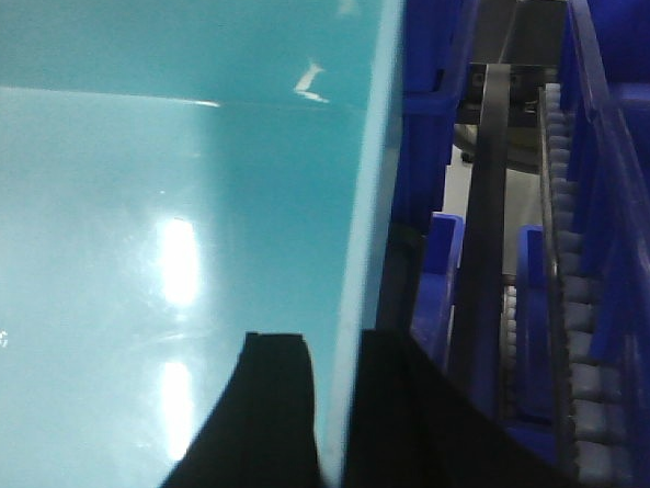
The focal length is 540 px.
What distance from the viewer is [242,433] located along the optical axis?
0.262ft

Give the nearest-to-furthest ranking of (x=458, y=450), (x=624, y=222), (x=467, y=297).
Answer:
(x=458, y=450), (x=624, y=222), (x=467, y=297)

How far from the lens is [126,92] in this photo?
0.226 metres

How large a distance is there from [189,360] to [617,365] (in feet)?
1.200

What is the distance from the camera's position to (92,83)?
0.224m

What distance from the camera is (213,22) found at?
20.6cm

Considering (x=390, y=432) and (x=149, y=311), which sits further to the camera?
(x=149, y=311)

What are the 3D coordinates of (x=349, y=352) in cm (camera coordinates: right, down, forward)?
(0.5, 2.0, 10.3)

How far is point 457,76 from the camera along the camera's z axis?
489 mm

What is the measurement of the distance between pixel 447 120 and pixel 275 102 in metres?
0.303

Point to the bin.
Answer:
[138, 196]

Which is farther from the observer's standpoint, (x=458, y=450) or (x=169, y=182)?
(x=169, y=182)

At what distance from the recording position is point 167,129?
0.222 m

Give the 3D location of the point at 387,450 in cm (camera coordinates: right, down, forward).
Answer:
(0.9, 2.9, 7.8)

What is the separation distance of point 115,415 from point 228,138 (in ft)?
0.372

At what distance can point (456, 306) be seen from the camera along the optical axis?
483 mm

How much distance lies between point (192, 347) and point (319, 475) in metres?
0.137

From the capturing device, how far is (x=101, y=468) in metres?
0.197
